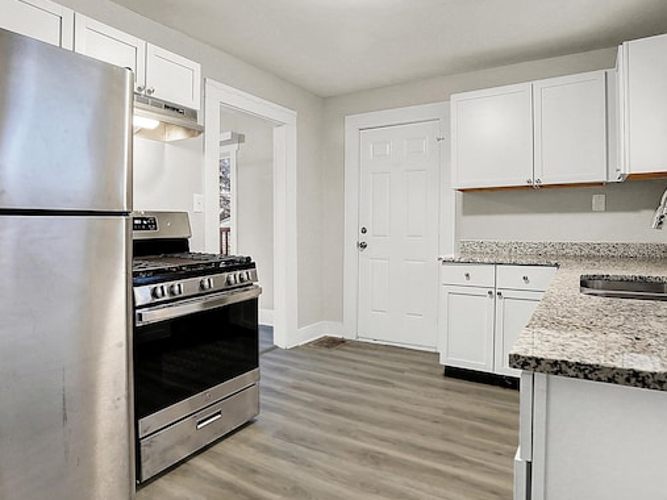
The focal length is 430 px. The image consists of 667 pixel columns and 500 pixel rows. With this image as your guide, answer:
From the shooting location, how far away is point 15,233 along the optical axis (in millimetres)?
1106

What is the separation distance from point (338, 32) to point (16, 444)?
108 inches

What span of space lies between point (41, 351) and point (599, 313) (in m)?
1.44

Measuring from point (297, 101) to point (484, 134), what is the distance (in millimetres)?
1740

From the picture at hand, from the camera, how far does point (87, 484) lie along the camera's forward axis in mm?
1296

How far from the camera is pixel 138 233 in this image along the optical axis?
2449 millimetres

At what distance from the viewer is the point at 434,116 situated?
3.76m

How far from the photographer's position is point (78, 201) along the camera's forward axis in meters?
1.22

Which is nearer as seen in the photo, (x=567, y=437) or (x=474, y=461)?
(x=567, y=437)

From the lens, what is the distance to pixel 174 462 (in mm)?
1981

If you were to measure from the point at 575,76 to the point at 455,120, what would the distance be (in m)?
0.84

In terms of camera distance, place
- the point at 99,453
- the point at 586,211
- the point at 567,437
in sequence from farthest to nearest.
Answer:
the point at 586,211 > the point at 99,453 > the point at 567,437

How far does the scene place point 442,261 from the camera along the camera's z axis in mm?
3152

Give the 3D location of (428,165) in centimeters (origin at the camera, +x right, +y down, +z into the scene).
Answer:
(85, -76, 385)

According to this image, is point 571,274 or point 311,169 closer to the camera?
point 571,274

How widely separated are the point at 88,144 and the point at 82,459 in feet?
3.00

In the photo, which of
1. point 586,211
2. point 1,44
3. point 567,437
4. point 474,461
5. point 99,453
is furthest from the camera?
point 586,211

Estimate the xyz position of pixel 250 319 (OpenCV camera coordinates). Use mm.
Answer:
(-449, 373, 2361)

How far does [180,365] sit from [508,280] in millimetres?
2113

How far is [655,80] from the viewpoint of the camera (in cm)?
235

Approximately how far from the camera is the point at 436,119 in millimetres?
3764

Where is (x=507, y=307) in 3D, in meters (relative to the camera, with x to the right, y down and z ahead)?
(1.17, 0.38, 2.91)
